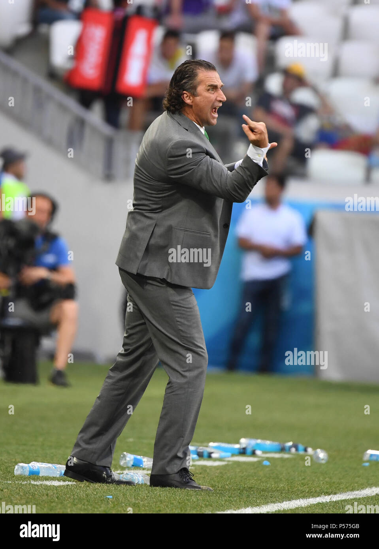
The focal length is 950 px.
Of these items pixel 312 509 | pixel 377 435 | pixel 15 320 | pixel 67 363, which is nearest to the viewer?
pixel 312 509

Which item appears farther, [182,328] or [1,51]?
[1,51]

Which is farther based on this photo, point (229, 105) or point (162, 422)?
point (229, 105)

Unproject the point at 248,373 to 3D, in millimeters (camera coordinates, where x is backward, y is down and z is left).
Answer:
(-11570, 1211, -725)

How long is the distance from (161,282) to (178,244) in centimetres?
20

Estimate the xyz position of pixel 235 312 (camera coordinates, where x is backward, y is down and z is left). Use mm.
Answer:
(-11766, 474, -570)

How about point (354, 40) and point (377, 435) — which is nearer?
point (377, 435)

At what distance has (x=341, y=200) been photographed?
1233 centimetres

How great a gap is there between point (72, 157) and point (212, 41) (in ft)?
9.78

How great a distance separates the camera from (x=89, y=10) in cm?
1398

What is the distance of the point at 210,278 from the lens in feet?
14.2

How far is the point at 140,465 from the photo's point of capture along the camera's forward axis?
512 cm

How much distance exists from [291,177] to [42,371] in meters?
4.98

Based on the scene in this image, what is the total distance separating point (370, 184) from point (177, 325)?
10.4m

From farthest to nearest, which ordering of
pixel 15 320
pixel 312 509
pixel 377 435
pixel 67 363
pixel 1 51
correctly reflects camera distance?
pixel 1 51, pixel 67 363, pixel 15 320, pixel 377 435, pixel 312 509

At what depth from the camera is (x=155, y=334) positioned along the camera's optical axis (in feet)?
14.1

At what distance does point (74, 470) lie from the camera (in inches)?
175

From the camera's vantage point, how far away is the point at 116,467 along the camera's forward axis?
16.6 ft

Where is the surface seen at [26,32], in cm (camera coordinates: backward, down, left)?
(-1509, -387, 260)

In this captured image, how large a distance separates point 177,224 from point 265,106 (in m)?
9.79

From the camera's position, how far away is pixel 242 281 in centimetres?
1182

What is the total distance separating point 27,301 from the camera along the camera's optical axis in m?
9.25
